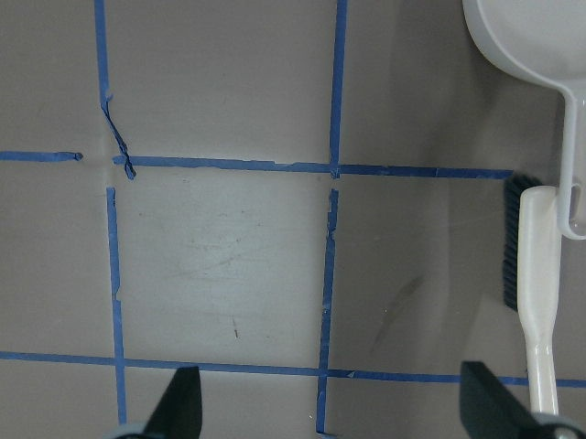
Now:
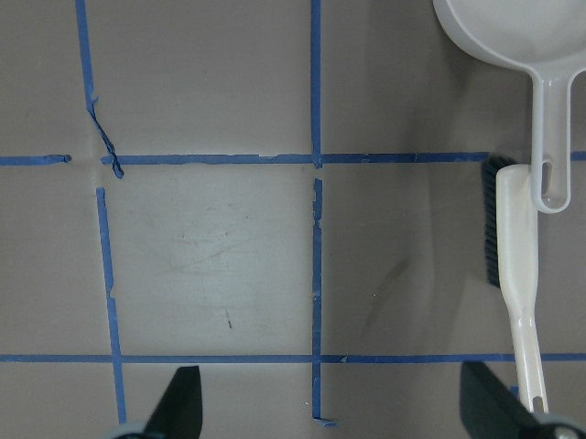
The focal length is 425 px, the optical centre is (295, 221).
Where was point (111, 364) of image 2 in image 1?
[113, 367]
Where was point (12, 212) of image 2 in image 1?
[20, 208]
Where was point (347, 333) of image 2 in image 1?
[356, 348]
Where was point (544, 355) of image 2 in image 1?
[557, 381]
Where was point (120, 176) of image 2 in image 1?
[132, 176]
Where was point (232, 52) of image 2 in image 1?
[252, 55]
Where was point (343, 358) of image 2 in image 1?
[351, 373]
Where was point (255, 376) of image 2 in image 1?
[259, 386]
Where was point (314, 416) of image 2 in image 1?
[318, 430]
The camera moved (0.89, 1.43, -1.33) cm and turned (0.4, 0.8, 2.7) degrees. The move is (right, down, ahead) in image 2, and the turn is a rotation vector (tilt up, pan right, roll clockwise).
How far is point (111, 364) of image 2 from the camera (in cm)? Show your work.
In image 1: (113, 367)
Lens distortion: small
Corrected for the turn = (113, 367) rotated by (-0.4, -0.8, -2.7) degrees = (113, 380)
Parallax in y = 380 - 364 = 16 px
Pixels from centre = 380 - 221 = 159 px
Depth = (focal length * move down - pixels from centre * move ahead) / parallax = (425 * 1.43 - 159 * (-1.33)) / 16 = (607.75 - (-211.47)) / 16 = 819.22 / 16 = 51.2 cm
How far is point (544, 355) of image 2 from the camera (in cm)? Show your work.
In image 1: (557, 381)
Lens distortion: small
Corrected for the turn = (557, 381) rotated by (-0.4, -0.8, -2.7) degrees = (557, 371)
Parallax in y = 371 - 355 = 16 px
Pixels from centre = 371 - 221 = 150 px
Depth = (focal length * move down - pixels from centre * move ahead) / parallax = (425 * 1.43 - 150 * (-1.33)) / 16 = (607.75 - (-199.5)) / 16 = 807.25 / 16 = 50.5 cm
